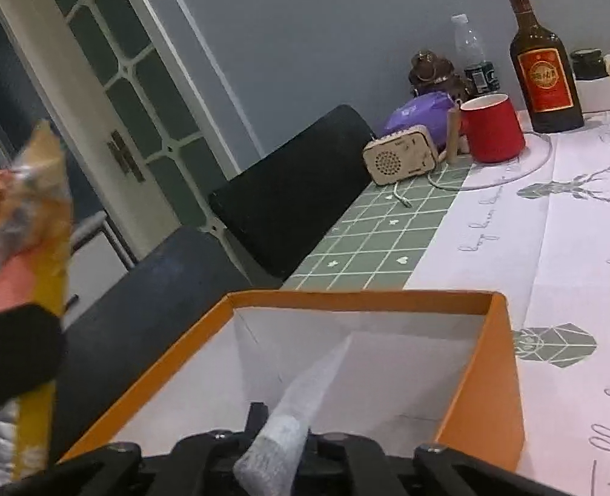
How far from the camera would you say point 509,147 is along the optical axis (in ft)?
2.077

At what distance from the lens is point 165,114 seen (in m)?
1.546

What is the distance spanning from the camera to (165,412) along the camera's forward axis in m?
0.295

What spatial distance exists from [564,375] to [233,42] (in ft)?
3.623

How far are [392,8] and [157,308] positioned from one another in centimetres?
76.9

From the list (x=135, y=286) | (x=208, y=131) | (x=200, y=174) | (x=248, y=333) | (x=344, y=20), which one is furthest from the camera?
(x=200, y=174)

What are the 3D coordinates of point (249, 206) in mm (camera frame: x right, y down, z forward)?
(-82, -63, 678)

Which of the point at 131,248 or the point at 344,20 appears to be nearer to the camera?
the point at 344,20

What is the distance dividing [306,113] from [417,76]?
356 mm

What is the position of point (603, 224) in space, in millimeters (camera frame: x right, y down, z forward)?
(316, -35, 406)

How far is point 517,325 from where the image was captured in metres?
0.345

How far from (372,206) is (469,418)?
545mm

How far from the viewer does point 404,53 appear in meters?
0.907

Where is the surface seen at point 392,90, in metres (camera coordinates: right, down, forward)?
(0.199, -0.358, 0.973)

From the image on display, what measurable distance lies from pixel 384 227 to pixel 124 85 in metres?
1.380

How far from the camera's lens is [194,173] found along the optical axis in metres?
1.646

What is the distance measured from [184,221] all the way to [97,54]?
804 mm

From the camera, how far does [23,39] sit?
1.492 metres

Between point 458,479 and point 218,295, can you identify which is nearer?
point 458,479

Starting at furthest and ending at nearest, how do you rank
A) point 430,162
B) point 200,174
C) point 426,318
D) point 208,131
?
point 200,174, point 208,131, point 430,162, point 426,318

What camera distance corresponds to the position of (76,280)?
67.38 inches

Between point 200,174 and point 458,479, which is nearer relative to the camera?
point 458,479

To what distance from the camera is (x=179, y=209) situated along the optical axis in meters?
1.837
